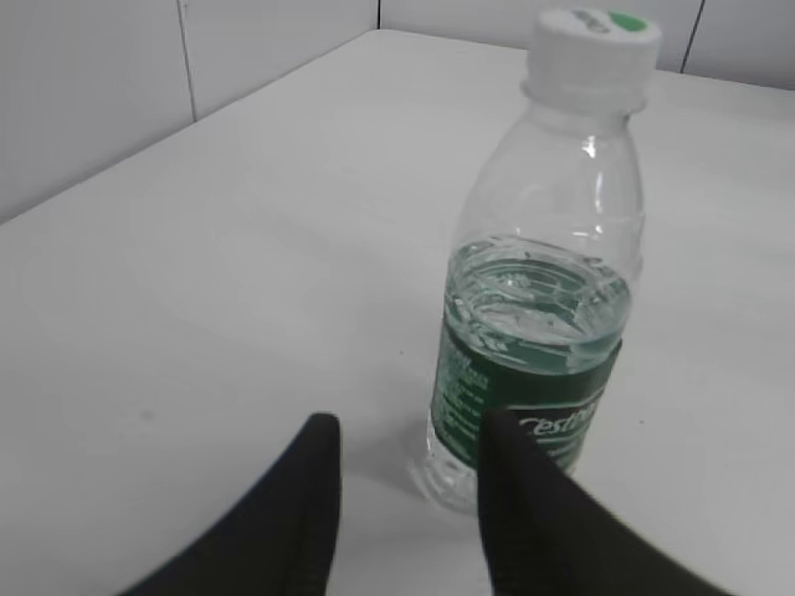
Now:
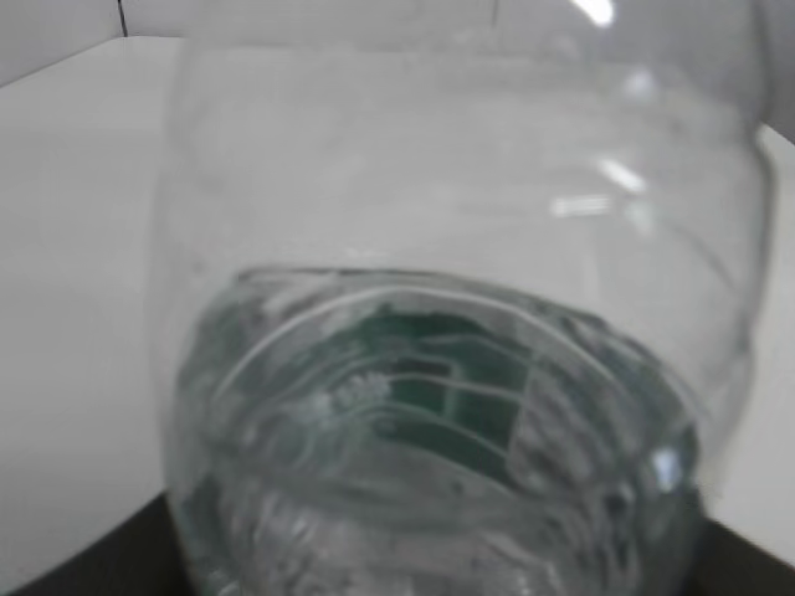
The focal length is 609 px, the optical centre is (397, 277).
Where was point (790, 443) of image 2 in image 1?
[765, 382]
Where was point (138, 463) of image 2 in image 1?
[397, 309]
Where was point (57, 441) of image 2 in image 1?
[359, 291]
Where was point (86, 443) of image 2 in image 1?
[372, 295]
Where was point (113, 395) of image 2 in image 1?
[383, 277]
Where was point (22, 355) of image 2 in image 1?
[336, 249]
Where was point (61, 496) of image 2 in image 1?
[364, 314]
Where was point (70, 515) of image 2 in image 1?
[368, 322]
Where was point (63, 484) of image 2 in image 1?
[364, 310]
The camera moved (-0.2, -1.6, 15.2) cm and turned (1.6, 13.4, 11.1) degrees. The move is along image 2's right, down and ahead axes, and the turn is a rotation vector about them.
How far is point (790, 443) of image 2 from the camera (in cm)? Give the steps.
In image 1: (765, 382)
Lens distortion: small
With the camera's turn undone = (765, 382) rotated by (-1.6, -13.4, -11.1) degrees = (606, 335)
Shift in x = 606 - 790 = -184 px
Pixels from centre = 606 - 397 = 209 px
Depth = (focal length · move right - pixels from centre · move ahead) / shift = (609 · (-0.2) - 209 · 15.2) / (-184) = (-121.8 - 3176.8) / (-184) = -3298.6 / (-184) = 17.9 cm
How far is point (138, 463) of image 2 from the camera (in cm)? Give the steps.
In image 1: (397, 309)
Lens distortion: small
With the camera's turn undone = (397, 309) rotated by (-1.6, -13.4, -11.1) degrees = (261, 341)
Shift in x = 261 - 138 = 123 px
Pixels from centre = 261 - 397 = -136 px
Depth = (focal length · move right - pixels from centre · move ahead) / shift = (609 · (-0.2) - (-136) · 15.2) / 123 = (-121.8 - (-2067.2)) / 123 = 1945.4 / 123 = 15.8 cm
